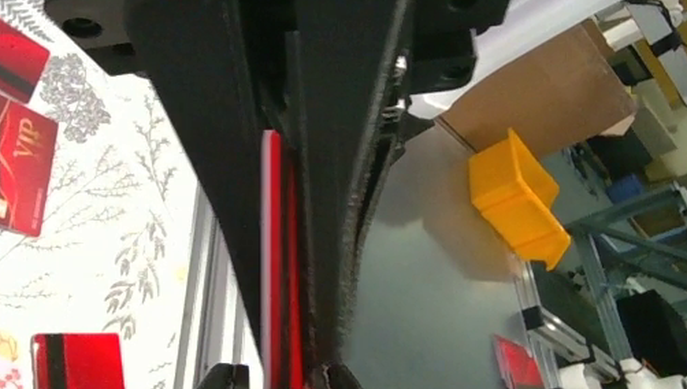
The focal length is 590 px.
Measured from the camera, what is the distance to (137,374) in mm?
339

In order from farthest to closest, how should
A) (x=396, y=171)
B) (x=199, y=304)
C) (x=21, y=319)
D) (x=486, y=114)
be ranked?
1. (x=486, y=114)
2. (x=396, y=171)
3. (x=199, y=304)
4. (x=21, y=319)

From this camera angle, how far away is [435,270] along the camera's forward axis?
0.700 meters

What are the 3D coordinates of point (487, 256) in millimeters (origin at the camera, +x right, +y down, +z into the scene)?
(192, 84, 832)

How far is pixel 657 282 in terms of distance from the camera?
2939 mm

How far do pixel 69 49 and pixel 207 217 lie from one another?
0.158m

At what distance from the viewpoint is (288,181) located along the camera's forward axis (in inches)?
4.38

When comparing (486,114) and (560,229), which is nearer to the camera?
(560,229)

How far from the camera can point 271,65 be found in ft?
0.413

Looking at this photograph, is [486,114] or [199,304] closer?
[199,304]

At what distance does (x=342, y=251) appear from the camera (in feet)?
0.354

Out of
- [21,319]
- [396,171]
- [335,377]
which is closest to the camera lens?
[335,377]

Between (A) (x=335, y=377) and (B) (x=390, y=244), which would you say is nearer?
(A) (x=335, y=377)

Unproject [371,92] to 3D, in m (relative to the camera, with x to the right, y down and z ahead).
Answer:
(0.005, -0.018, 0.104)

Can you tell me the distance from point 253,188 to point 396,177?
0.624 m

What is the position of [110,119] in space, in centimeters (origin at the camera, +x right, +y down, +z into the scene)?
(-16.6, -5.3, 40.5)

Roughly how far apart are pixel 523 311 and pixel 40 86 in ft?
2.243

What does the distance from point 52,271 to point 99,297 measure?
3.2 centimetres

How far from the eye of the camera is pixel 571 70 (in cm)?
87.7

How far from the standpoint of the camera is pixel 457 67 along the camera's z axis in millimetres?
160

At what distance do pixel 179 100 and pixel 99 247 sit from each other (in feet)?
0.922

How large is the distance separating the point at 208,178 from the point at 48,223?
0.272 m

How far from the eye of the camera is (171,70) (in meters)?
0.106
